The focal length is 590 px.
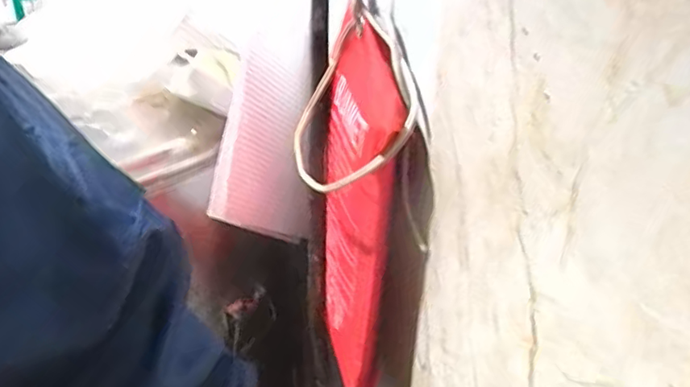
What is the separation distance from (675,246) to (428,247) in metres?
0.21

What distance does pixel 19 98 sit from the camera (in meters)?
0.26

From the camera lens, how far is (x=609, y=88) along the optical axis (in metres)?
0.23

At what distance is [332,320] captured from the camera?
538mm

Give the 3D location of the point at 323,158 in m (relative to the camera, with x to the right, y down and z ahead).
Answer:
(-0.019, -0.031, 0.520)

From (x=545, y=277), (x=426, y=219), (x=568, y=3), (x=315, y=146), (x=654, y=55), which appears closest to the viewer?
(x=654, y=55)

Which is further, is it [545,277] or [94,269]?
[545,277]

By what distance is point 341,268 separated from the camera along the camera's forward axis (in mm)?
494

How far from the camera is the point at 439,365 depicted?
42.2 centimetres

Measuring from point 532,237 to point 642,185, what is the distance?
7.7 cm

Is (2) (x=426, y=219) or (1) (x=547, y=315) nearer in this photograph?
(1) (x=547, y=315)

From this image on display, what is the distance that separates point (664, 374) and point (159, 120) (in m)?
0.51

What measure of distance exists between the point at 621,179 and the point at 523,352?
12.1cm

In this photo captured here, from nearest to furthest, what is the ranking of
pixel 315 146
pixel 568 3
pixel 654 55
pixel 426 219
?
pixel 654 55, pixel 568 3, pixel 426 219, pixel 315 146

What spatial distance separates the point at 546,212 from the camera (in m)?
0.27

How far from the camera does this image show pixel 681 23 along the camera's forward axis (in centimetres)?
20.1

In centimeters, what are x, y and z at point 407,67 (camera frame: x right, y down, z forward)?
(4.4, -8.9, 41.4)

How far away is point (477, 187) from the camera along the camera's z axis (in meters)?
0.34

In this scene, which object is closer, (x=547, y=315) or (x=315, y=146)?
(x=547, y=315)

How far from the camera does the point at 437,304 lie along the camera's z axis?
0.41 m

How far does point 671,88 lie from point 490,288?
162 millimetres

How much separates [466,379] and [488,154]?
0.15 meters

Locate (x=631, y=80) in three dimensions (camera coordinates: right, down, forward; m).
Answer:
(0.105, -0.042, 0.217)
